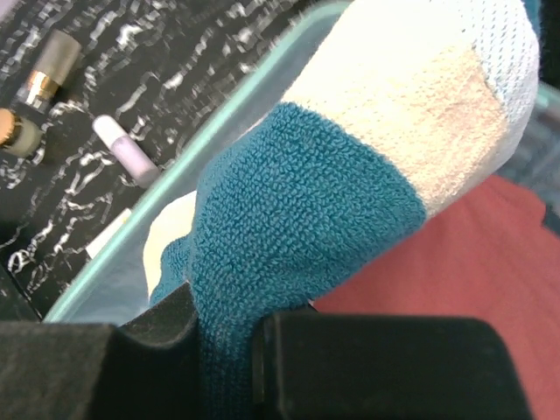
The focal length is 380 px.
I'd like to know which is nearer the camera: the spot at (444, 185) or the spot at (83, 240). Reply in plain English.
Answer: The closer one is the spot at (444, 185).
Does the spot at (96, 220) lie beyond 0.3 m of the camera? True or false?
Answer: True.
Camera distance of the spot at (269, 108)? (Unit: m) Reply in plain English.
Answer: About 0.355 m from the camera.
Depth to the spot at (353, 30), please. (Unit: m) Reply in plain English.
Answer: Its depth is about 0.092 m.
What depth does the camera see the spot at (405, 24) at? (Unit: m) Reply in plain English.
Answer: Roughly 0.087 m.
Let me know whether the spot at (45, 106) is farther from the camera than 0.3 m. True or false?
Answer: True.
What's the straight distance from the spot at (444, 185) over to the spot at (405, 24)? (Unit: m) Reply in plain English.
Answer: roughly 0.037 m
